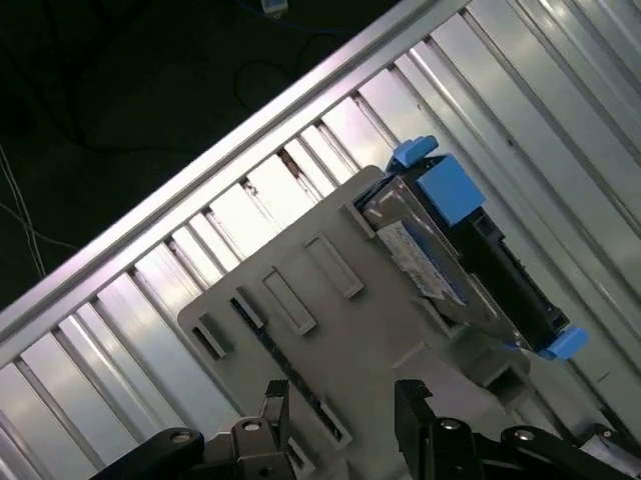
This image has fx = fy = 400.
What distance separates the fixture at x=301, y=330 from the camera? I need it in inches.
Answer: 12.2 in
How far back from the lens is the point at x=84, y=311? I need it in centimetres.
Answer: 32.7 cm
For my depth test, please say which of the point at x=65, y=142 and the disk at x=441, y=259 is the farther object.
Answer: the point at x=65, y=142
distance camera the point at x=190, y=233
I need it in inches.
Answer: 13.1 in
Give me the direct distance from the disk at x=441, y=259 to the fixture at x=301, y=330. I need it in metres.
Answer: 0.146 m
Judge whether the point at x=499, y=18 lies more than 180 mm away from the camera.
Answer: yes
